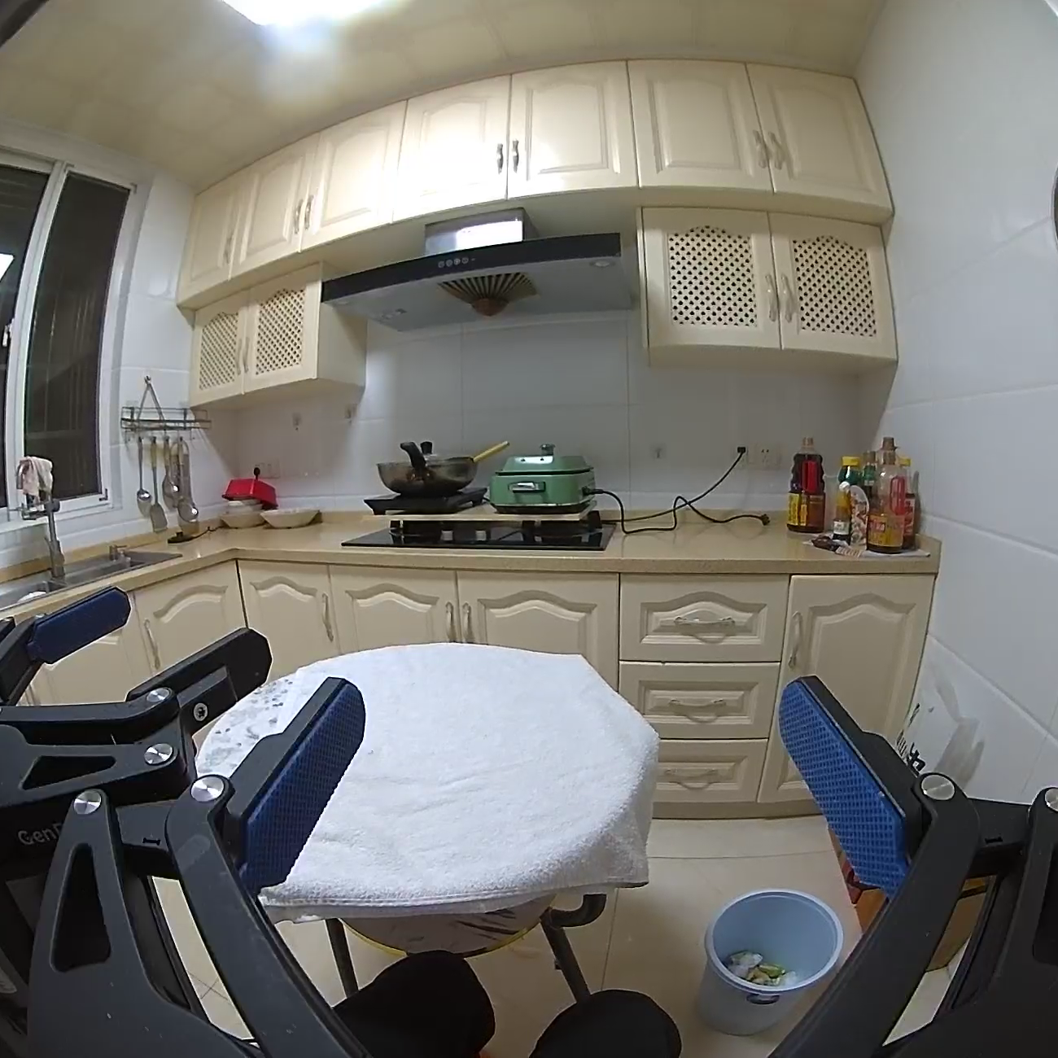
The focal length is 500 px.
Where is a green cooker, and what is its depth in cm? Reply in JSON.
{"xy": [545, 483], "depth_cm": 122.4}
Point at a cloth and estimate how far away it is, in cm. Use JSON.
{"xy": [500, 780], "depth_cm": 45.6}
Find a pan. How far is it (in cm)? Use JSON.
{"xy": [418, 475], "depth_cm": 133.4}
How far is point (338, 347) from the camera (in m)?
1.54
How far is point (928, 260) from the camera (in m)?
0.86
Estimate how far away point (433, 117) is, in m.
1.12
